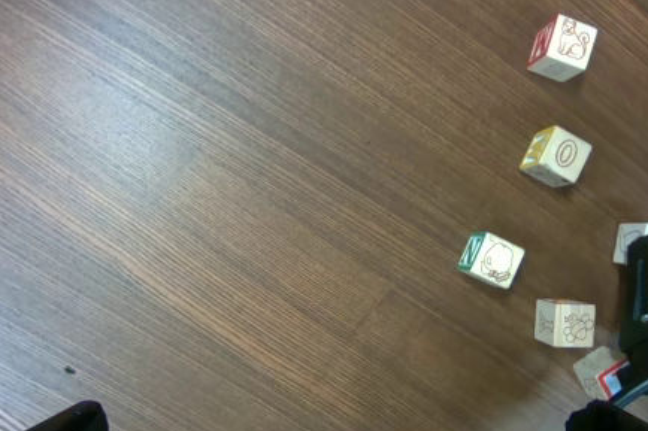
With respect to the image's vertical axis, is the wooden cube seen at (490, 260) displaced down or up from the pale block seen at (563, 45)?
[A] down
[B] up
A
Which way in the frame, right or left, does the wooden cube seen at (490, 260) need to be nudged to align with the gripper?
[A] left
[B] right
A
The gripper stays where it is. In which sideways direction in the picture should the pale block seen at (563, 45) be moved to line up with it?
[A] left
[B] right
A
